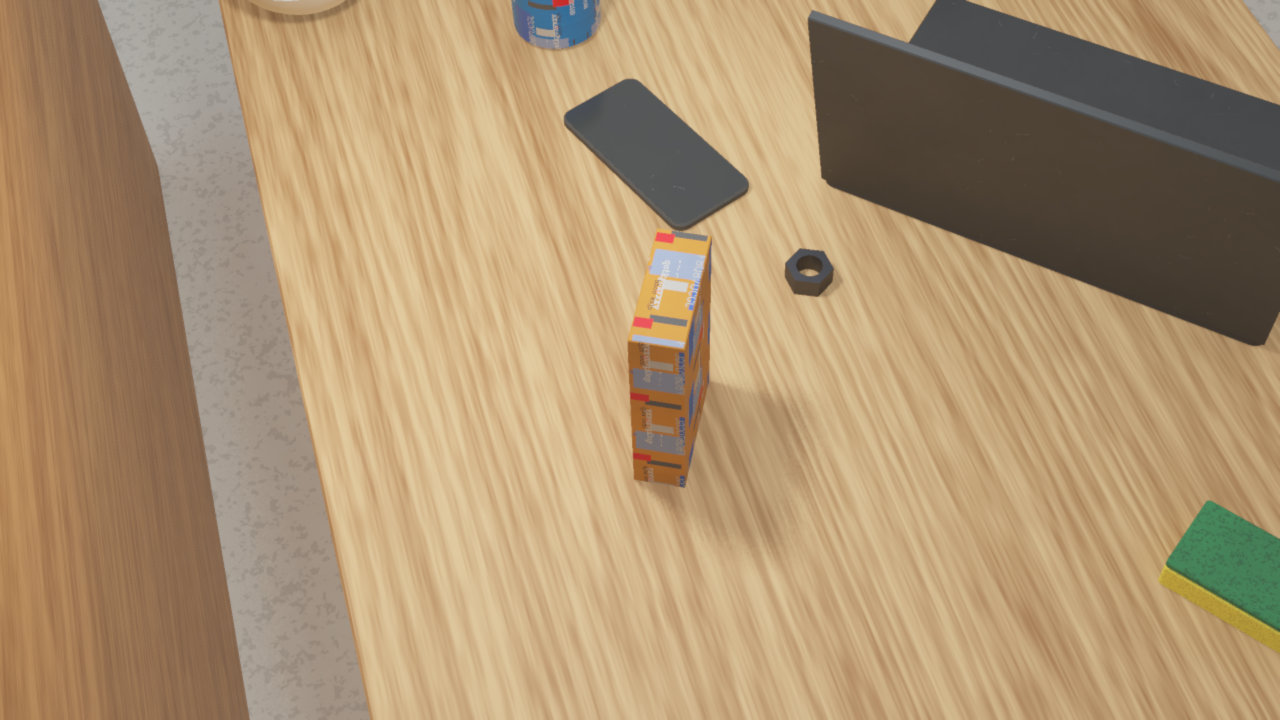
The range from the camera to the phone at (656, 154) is 138.5 cm.
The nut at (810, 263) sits 131.5 cm from the camera.
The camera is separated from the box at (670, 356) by 108.4 cm.
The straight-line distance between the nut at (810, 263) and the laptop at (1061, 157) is 22.4 cm.
